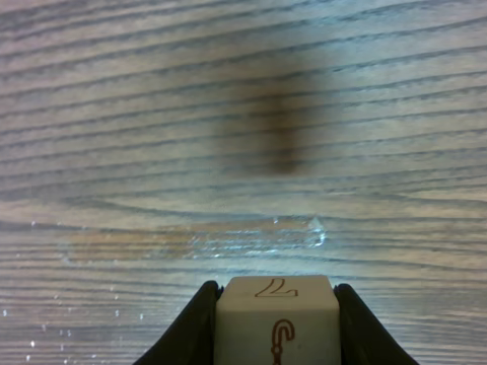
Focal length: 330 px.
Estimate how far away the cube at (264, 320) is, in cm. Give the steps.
Actual size ≈ 2.9 cm
Endpoints: (216, 320), (338, 320)
Apparent size = 338 - 216 = 122 px
Depth = focal length * actual size / apparent size = 330 * 2.9 / 122 = 7.8 cm
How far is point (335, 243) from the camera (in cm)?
16.0
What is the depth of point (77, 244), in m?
0.160
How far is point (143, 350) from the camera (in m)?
0.180
